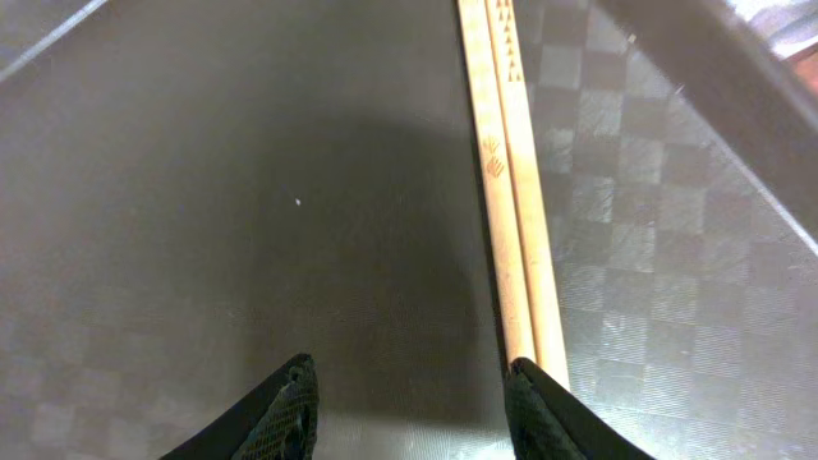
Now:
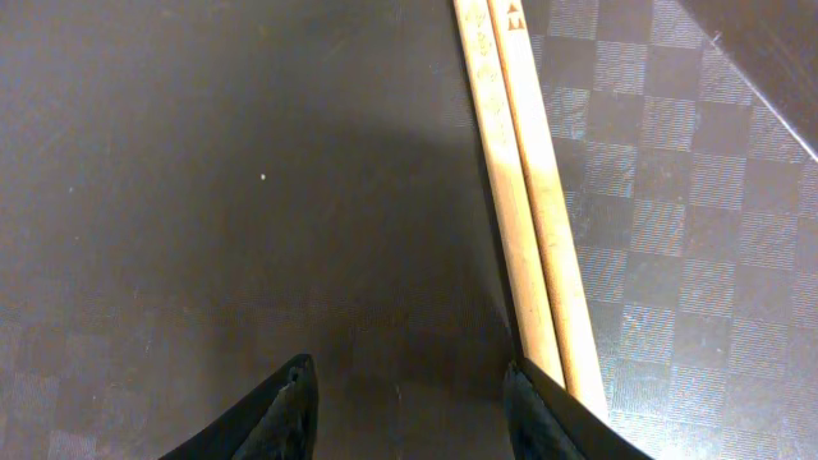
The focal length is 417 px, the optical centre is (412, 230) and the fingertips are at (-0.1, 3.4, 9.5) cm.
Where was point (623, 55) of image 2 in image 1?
[603, 103]
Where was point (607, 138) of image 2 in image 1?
[590, 172]
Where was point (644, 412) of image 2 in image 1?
[621, 405]
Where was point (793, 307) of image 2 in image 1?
[747, 316]
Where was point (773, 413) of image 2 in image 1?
[732, 406]
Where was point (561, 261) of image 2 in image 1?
[540, 276]
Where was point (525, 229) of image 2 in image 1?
[512, 249]
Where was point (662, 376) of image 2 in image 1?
[637, 374]
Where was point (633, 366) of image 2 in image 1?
[612, 365]
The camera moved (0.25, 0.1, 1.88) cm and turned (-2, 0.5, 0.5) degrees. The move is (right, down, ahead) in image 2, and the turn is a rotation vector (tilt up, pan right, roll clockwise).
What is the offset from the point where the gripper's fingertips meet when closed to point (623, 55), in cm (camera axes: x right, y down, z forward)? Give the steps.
In image 1: (603, 103)
Lens distortion: small
Corrected for the turn = (603, 103) rotated by (2, -0.5, -0.5) degrees = (600, 86)
Disparity in y = 86 - 55 = 31 px
Pixels from centre = 86 - 230 = -144 px
Depth = (focal length * move down - pixels from centre * move ahead) / disparity = (417 * 0.1 - (-144) * 1.88) / 31 = (41.7 - (-270.72)) / 31 = 312.42 / 31 = 10.1 cm
Right of the camera = (x - centre x) * depth / focal length = (623 - 412) * 10.1 / 417 = 5.1 cm
Down from the camera = (y - centre y) * depth / focal length = (55 - 230) * 10.1 / 417 = -4.2 cm
Offset = (right, down, depth) - fingertips = (5.1, -4.2, 10.1) - (-0.1, 3.4, 9.5) = (5.2, -7.6, 0.6) cm
Is that point where the fingertips would close? no
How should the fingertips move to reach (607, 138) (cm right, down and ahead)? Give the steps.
In image 1: (590, 172)
Lens distortion: small
Corrected for the turn = (590, 172) rotated by (2, -0.5, -0.5) degrees = (586, 156)
Disparity in x = 586 - 607 = -21 px
Pixels from centre = 586 - 412 = 174 px
Depth = (focal length * move right - pixels from centre * move ahead) / disparity = (417 * 0.25 - 174 * 1.88) / (-21) = (104.25 - 327.12) / (-21) = -222.87 / (-21) = 10.6 cm
Right of the camera = (x - centre x) * depth / focal length = (607 - 412) * 10.6 / 417 = 5.0 cm
Down from the camera = (y - centre y) * depth / focal length = (138 - 230) * 10.6 / 417 = -2.3 cm
Offset = (right, down, depth) - fingertips = (5.0, -2.3, 10.6) - (-0.1, 3.4, 9.5) = (5.1, -5.7, 1.1) cm
Is that point where the fingertips would close? no
